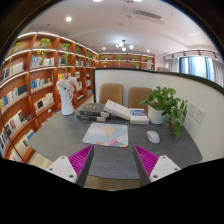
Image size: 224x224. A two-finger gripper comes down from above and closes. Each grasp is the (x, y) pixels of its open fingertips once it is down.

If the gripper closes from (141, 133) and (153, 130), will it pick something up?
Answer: No

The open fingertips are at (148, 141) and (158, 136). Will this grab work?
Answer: Yes

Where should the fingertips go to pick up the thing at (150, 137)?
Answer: [[149, 142], [160, 138]]

